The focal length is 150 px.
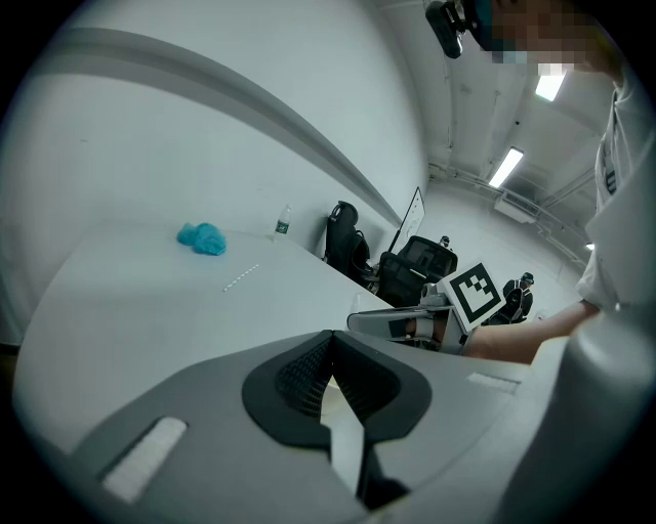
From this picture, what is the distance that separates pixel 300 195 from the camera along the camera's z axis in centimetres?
114.8

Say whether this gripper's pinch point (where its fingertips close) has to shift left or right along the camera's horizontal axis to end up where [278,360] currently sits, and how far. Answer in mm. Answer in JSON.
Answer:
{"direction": "left", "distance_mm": 32}

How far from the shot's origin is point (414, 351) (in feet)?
0.225

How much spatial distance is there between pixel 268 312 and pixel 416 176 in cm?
347.2

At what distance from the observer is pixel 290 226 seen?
121.1 centimetres

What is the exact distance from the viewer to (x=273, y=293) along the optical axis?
0.418m

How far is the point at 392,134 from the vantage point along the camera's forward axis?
4.671ft

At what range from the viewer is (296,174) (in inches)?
40.26

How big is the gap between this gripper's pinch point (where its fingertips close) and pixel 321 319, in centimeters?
30.5

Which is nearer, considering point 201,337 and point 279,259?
point 201,337

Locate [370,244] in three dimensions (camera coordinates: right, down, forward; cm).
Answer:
(70.0, -26.8, 262.4)

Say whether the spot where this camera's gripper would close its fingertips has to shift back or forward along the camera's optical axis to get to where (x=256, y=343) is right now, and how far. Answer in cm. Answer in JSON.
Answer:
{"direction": "forward", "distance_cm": 14.2}

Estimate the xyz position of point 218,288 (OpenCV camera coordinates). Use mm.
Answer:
(-278, 72, 335)

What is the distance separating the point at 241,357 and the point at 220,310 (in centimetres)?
29.3

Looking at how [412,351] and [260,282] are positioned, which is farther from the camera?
[260,282]

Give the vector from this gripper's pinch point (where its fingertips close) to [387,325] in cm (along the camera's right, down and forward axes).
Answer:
(6.0, 2.6, 5.9)

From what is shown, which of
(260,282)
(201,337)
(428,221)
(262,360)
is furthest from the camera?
(428,221)

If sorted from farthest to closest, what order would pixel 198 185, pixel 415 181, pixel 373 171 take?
pixel 415 181
pixel 373 171
pixel 198 185

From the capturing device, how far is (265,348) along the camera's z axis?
73 mm

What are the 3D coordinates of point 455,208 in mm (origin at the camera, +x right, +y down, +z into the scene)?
(3290, -1349, 3302)

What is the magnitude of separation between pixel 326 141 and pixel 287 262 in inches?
35.30

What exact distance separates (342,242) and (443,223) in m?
3.716

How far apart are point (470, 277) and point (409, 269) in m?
0.693

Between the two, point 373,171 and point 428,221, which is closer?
point 373,171

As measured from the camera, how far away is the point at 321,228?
151.0 centimetres

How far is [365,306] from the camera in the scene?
55.2 centimetres

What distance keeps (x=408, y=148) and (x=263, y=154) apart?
7.102 feet
